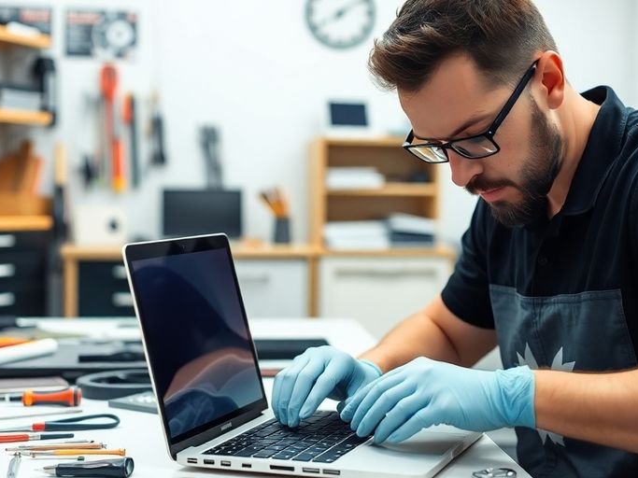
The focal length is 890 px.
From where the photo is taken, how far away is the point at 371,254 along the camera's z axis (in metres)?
3.87

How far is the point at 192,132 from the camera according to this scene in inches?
169

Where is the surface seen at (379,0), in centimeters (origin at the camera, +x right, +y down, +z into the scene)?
(30, -118, 440)

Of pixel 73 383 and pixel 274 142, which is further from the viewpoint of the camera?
pixel 274 142

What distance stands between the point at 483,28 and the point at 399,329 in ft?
1.93

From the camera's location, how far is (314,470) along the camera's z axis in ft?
3.15

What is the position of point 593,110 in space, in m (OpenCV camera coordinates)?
(0.41, -0.19, 1.32)

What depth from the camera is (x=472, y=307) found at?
61.5 inches

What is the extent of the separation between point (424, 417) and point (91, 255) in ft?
9.63

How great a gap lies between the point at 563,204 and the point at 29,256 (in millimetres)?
2961

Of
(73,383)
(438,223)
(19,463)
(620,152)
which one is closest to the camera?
(19,463)

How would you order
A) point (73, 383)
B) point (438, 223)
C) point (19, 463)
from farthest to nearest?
point (438, 223) → point (73, 383) → point (19, 463)

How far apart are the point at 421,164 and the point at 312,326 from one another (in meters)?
2.41

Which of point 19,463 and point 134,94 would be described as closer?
point 19,463

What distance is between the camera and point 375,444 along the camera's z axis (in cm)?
105

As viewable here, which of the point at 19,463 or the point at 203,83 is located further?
the point at 203,83

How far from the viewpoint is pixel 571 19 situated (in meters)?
4.51

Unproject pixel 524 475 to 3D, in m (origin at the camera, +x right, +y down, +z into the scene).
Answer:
(0.23, 0.26, 0.97)

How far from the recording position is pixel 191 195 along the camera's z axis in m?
4.12

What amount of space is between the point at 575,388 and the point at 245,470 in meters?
0.38

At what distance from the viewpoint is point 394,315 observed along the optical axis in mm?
3889

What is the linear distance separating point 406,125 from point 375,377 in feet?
10.1

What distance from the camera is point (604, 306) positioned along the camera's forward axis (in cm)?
119
